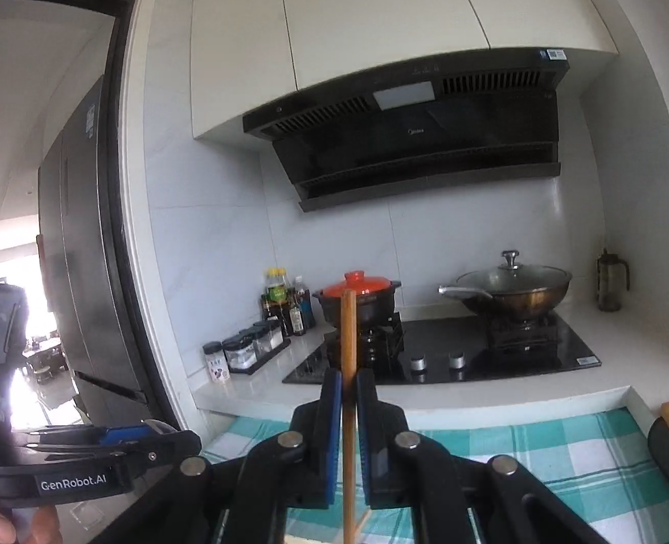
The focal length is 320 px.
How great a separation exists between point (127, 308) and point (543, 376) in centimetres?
100.8

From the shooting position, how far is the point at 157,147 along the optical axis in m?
0.74

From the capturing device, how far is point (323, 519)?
36.0 cm

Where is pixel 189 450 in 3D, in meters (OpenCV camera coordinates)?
(-0.091, 0.107, 0.156)

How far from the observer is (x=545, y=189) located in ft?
2.83

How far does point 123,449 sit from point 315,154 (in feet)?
3.16

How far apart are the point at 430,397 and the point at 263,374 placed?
472 millimetres

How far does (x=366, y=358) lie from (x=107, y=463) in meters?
0.75

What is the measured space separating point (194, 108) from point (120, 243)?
502mm

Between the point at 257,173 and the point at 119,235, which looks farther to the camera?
the point at 257,173

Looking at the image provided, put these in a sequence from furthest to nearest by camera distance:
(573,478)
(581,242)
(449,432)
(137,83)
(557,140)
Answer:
(581,242) > (557,140) > (137,83) > (449,432) > (573,478)

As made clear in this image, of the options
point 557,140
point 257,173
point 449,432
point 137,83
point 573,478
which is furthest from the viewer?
point 257,173

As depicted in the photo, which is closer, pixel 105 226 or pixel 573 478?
pixel 573 478

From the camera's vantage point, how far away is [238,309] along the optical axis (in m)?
1.02

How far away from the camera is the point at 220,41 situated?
790 millimetres

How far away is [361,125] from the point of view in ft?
2.84

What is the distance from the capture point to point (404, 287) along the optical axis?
1.10 m

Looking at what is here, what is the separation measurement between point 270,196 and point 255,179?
9.8 centimetres

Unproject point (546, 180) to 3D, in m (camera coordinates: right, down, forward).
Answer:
(0.712, -0.324, 0.858)

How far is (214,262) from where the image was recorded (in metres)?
0.94

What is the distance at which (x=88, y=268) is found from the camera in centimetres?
81.0

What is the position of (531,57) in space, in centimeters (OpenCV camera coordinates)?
(46.0, -52.9, 51.1)

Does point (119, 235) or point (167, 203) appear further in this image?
point (167, 203)
